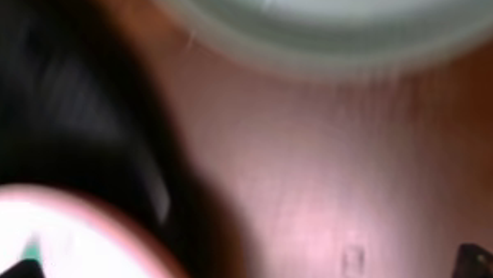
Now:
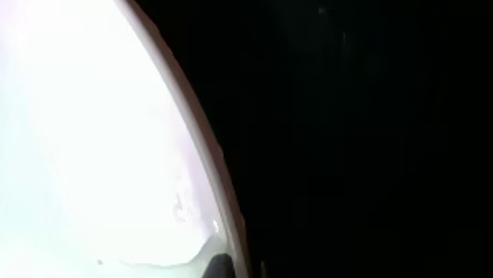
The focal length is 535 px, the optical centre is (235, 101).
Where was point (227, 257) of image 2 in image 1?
on the gripper
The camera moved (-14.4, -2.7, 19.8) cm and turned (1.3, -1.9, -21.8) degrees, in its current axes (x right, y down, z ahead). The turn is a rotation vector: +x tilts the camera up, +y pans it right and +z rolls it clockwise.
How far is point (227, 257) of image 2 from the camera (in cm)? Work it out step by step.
In image 1: it moves with the camera, so can't triangulate
Depth by eye ≈ 8.9 cm
